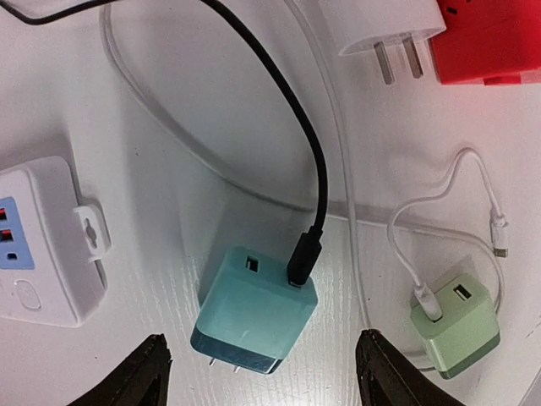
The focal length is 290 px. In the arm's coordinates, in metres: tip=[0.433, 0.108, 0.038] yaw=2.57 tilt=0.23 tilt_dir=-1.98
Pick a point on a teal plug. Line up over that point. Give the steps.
Teal plug: at (254, 307)
Going straight down, the gripper lands at: (264, 326)
Gap right in the picture ≈ -0.004 m
Gap up in the picture ≈ 0.009 m
Picture right, in the arm's axes = (cos(yaw), sin(yaw)) = (cos(2.57), sin(2.57)) = (-0.841, 0.541)
Picture up, in the arm's axes = (-sin(yaw), cos(yaw)) = (-0.541, -0.841)
Move = gap right * picture right + gap up * picture up = -0.004 * (-0.841, 0.541) + 0.009 * (-0.541, -0.841) = (-0.002, -0.010) m
New position = tip + move = (0.433, 0.108) + (-0.002, -0.010) = (0.431, 0.098) m
Distance to move = sqrt((-0.002)^2 + (-0.010)^2) = 0.010 m
Lined up before the move (within 0.02 m)? 0.010 < 0.02, so yes
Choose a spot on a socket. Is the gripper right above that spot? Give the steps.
Socket: at (42, 241)
Going straight down, the gripper lands at: (264, 326)
Gap right in the picture ≈ -0.094 m
Gap up in the picture ≈ 0.036 m
Picture right, in the arm's axes = (cos(yaw), sin(yaw)) = (cos(2.57), sin(2.57)) = (-0.841, 0.541)
Picture up, in the arm's axes = (-sin(yaw), cos(yaw)) = (-0.541, -0.841)
Move = gap right * picture right + gap up * picture up = -0.094 * (-0.841, 0.541) + 0.036 * (-0.541, -0.841) = (0.060, -0.081) m
New position = tip + move = (0.433, 0.108) + (0.060, -0.081) = (0.493, 0.027) m
Distance to move = sqrt(0.060^2 + (-0.081)^2) = 0.101 m
Lined up (within 0.02 m)? 0.101 >= 0.02, so no
